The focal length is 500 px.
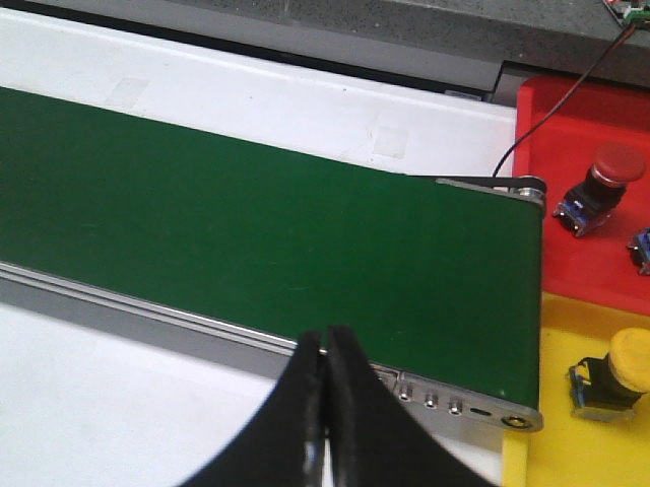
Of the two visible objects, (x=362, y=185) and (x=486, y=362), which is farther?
(x=362, y=185)

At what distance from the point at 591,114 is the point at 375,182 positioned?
0.273 m

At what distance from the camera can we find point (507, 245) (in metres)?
0.330

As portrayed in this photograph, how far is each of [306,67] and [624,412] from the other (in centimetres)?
43.2

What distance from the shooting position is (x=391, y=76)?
1.760ft

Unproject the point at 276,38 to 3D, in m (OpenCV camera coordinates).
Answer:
(-0.048, -0.206, 0.535)

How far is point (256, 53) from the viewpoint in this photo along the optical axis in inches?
21.99

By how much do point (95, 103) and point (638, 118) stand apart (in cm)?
53.5

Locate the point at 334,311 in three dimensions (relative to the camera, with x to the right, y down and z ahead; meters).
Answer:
(0.008, 0.048, 0.299)

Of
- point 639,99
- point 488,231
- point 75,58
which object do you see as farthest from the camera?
point 75,58

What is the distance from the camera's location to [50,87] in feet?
1.722

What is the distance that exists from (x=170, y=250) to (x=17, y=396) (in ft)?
0.470

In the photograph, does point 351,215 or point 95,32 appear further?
point 95,32

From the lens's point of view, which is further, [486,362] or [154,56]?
[154,56]

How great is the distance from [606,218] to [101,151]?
15.65 inches

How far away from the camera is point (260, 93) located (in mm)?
525

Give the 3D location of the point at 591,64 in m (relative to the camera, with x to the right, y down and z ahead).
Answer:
(0.240, -0.149, 0.450)

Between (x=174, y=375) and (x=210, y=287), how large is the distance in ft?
0.271

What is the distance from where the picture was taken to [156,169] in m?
0.362

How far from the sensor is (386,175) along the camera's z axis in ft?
1.192

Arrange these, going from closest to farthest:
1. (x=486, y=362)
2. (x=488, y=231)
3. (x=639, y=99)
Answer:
(x=486, y=362) < (x=488, y=231) < (x=639, y=99)

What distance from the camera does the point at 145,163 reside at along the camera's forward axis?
365 millimetres

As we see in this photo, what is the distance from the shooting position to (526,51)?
1.498 feet
